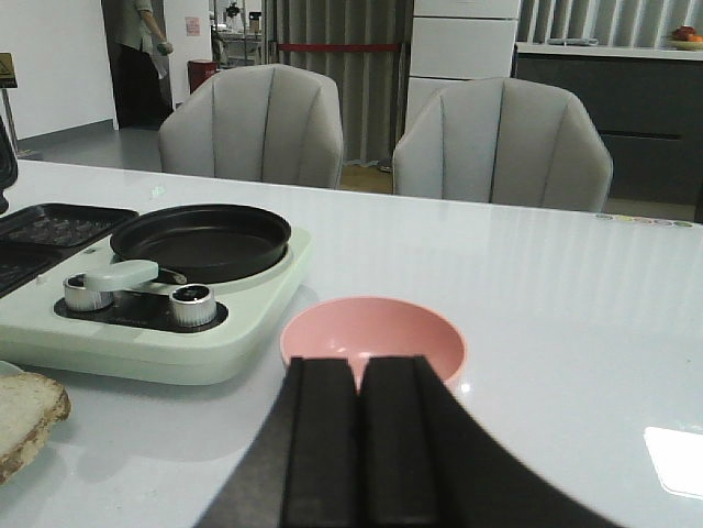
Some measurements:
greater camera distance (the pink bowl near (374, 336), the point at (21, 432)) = pink bowl near (374, 336)
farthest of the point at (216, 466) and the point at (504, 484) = point at (216, 466)
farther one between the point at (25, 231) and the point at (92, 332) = point at (25, 231)
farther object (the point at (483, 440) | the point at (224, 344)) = point at (224, 344)
